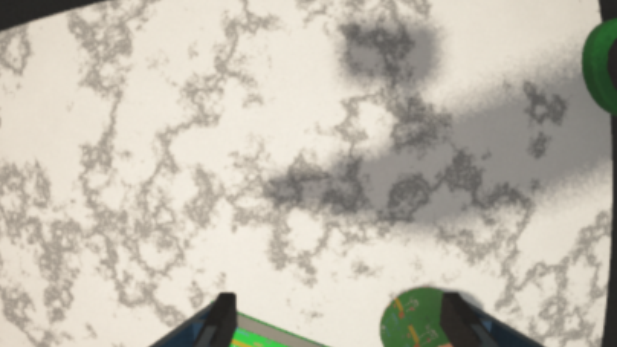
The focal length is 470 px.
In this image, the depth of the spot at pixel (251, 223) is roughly thirty-seven centimetres.
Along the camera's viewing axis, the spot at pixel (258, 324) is thirty-eight centimetres out.
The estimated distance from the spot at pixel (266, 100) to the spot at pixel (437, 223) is seventeen centimetres.
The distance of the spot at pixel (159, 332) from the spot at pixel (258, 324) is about nine centimetres.
